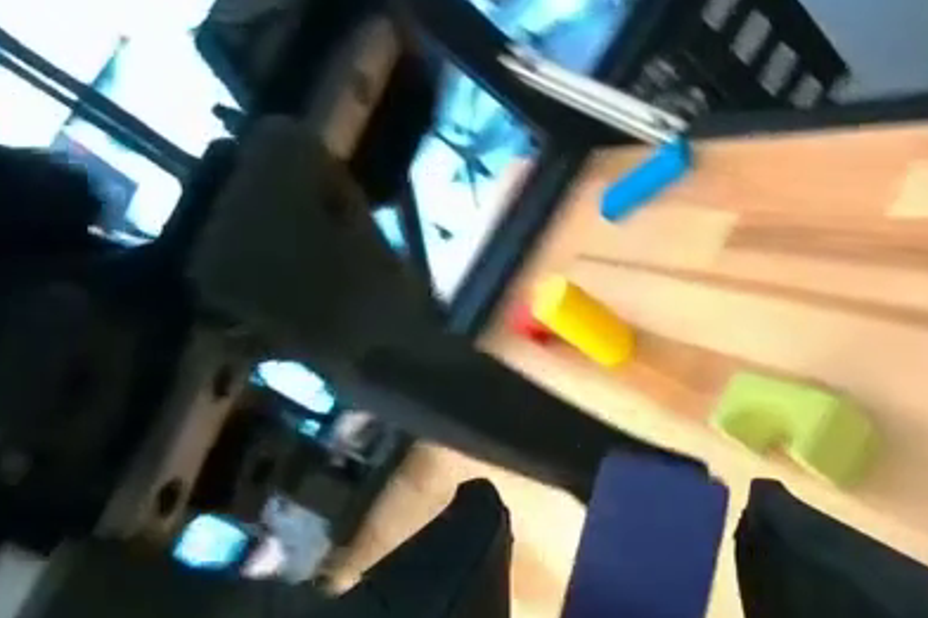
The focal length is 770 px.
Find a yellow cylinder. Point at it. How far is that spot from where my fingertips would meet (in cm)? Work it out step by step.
Where the fingertips would meet: pixel (620, 523), depth ≈ 11.0 cm
Yellow cylinder: pixel (581, 320), depth ≈ 45.7 cm
Ahead = object depth - fingertip depth = 45.7 - 11.0 = 34.7 cm
Right of the fingertips ≈ 0.9 cm
Down from the fingertips ≈ -6.0 cm
Distance = √(ahead² + right² + down²) = √(34.7² + 0.9² + (-6.0)²) = 35.2 cm
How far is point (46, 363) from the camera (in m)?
0.108
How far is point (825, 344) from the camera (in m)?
0.351
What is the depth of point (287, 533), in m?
0.690
